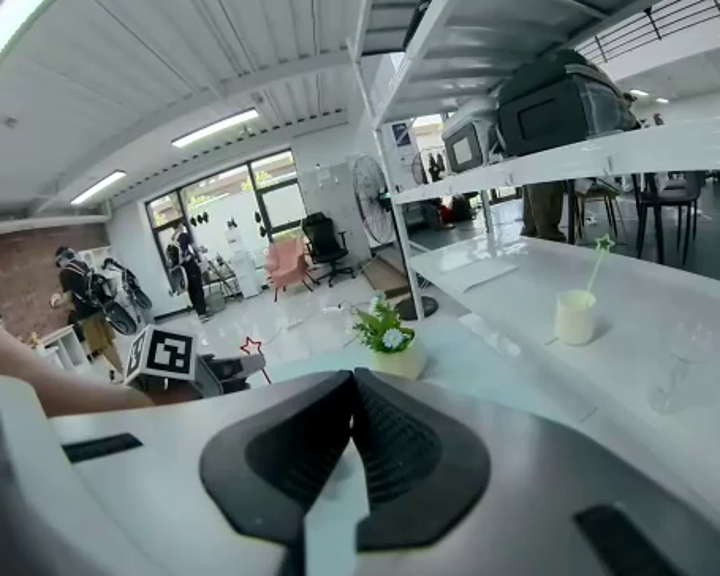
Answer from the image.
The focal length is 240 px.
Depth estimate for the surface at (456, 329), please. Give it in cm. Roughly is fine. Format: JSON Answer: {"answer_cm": 60}
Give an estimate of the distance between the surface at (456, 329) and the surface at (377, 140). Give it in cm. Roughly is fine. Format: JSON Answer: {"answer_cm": 108}
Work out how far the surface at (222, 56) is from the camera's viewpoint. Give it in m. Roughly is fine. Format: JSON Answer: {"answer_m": 1.46}
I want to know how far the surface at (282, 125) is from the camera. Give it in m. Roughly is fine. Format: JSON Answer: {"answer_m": 3.56}
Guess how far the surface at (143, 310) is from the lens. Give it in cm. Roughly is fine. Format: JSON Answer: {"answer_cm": 379}
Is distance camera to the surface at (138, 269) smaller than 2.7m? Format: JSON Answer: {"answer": false}
